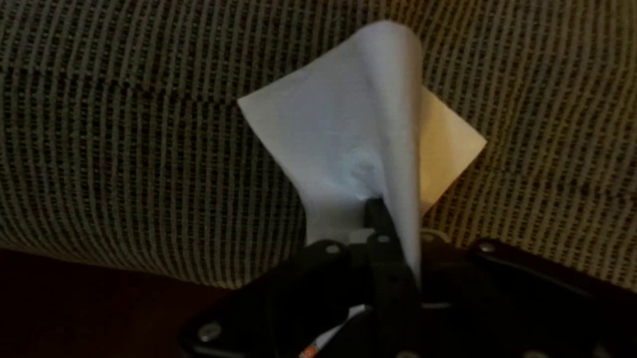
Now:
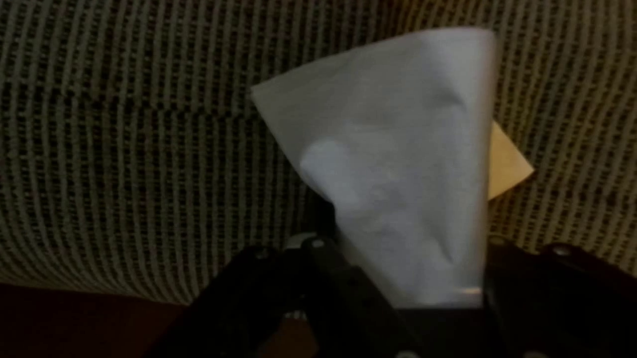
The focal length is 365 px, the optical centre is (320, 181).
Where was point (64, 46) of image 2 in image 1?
[123, 46]
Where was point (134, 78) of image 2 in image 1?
[179, 74]
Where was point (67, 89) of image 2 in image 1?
[124, 81]
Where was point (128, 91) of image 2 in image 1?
[173, 85]
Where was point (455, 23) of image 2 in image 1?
[448, 38]
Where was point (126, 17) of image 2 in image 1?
[174, 23]
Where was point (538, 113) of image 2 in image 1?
[521, 113]
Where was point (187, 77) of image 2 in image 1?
[223, 74]
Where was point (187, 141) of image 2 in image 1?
[221, 129]
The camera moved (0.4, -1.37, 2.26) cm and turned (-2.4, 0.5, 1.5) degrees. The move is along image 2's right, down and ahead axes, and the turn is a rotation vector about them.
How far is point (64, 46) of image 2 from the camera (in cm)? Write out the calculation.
In image 1: (123, 46)
Lens distortion: small
Without the rotation = (123, 46) rotated by (2.4, -0.5, -1.5) degrees = (112, 33)
Parallax in x = 112 - 64 = 48 px
Pixels from centre = 112 - 320 = -208 px
Depth = (focal length * move right - pixels from centre * move ahead) / parallax = (365 * 0.4 - (-208) * 2.26) / 48 = (146 - (-470.08)) / 48 = 616.08 / 48 = 12.8 cm
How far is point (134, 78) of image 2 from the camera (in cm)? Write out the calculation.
In image 1: (179, 74)
Lens distortion: small
Without the rotation = (179, 74) rotated by (2.4, -0.5, -1.5) degrees = (170, 61)
Parallax in x = 170 - 134 = 36 px
Pixels from centre = 170 - 320 = -150 px
Depth = (focal length * move right - pixels from centre * move ahead) / parallax = (365 * 0.4 - (-150) * 2.26) / 36 = (146 - (-339)) / 36 = 485 / 36 = 13.5 cm
